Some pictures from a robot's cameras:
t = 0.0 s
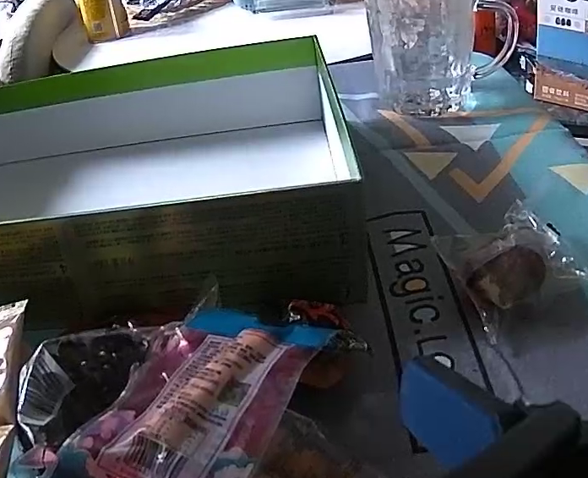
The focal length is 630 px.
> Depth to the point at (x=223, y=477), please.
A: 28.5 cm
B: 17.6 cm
B
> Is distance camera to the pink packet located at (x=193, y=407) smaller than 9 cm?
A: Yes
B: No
B
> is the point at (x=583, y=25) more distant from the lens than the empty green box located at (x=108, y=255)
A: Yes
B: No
A
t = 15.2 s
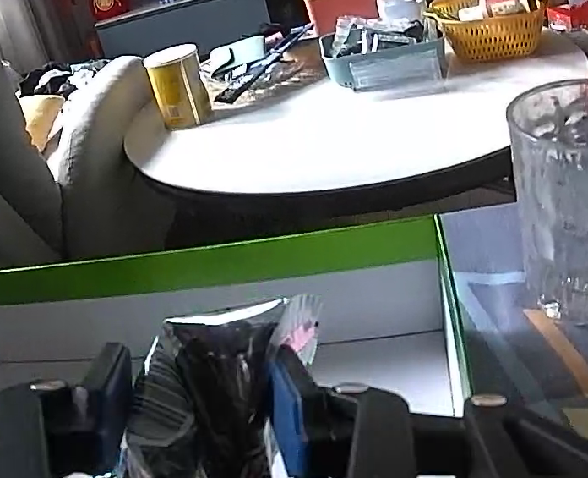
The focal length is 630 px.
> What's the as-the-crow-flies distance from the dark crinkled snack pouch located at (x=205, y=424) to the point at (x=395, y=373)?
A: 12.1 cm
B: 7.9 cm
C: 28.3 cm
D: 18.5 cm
D
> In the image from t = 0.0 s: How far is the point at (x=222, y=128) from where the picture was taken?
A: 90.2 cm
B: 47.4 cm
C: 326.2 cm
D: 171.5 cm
B
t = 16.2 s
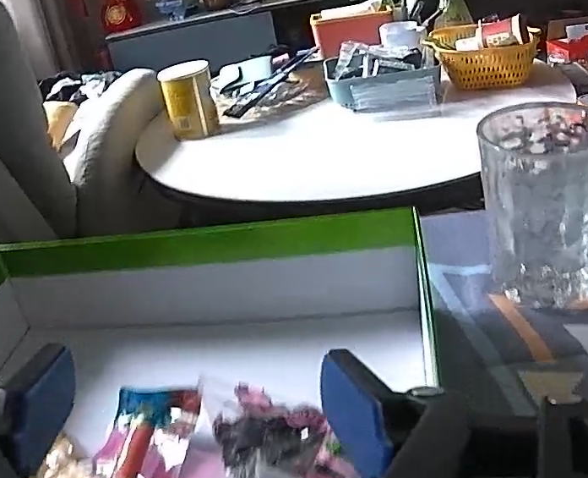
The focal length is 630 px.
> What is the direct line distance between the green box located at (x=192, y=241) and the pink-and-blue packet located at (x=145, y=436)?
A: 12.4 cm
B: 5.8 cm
A
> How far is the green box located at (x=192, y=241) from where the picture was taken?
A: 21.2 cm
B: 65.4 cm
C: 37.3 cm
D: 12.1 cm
C
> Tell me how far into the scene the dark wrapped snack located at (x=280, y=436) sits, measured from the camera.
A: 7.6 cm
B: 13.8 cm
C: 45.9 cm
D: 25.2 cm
D
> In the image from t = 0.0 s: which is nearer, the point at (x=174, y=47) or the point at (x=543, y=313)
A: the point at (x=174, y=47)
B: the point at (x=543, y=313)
B
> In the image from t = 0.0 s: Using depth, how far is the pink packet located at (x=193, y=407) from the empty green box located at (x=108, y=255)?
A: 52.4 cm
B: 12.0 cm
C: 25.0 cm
B
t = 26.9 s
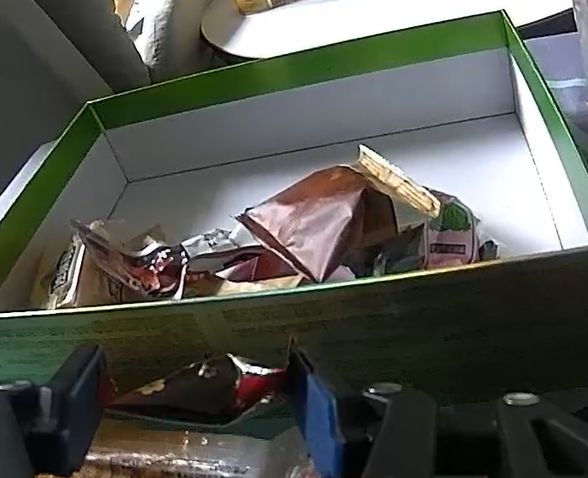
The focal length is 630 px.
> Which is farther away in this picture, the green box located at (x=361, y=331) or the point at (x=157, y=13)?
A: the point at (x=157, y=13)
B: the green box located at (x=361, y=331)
A
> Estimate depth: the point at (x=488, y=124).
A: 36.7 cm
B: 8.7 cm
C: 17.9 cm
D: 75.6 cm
A
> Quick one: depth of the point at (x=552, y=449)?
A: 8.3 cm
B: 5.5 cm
A
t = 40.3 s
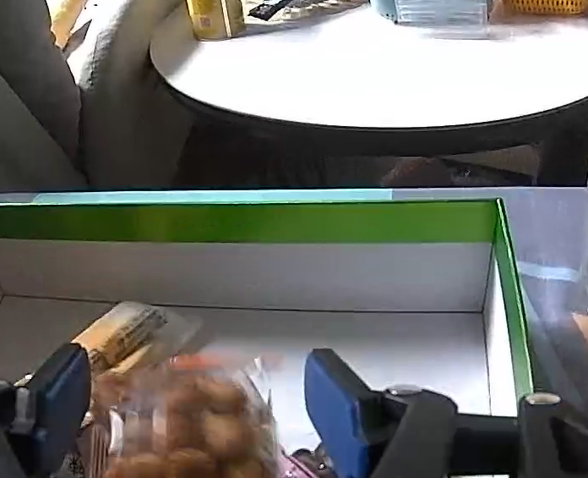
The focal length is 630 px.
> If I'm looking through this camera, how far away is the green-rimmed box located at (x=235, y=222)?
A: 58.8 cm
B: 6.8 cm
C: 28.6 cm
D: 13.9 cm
C
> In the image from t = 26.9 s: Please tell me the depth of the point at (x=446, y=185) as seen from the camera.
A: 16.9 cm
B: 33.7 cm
B
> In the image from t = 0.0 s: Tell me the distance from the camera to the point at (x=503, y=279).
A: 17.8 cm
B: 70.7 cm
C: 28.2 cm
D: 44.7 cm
C
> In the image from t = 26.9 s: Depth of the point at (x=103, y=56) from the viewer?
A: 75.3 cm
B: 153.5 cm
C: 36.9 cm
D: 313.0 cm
A
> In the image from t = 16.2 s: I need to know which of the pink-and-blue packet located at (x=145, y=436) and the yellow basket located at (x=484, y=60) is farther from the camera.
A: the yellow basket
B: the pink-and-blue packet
A
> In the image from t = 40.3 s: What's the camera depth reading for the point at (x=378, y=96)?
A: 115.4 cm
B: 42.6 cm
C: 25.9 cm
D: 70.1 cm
D
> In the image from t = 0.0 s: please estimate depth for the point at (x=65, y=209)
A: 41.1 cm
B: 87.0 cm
A
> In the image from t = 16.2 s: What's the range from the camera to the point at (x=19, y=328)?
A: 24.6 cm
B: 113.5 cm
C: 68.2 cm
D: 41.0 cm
D
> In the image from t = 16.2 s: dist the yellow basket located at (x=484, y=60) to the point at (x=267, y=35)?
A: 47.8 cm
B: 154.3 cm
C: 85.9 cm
B
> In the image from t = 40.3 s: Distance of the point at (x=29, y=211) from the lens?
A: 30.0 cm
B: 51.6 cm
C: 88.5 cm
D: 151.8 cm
A
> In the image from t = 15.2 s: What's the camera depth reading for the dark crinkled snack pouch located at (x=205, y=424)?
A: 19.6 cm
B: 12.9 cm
B
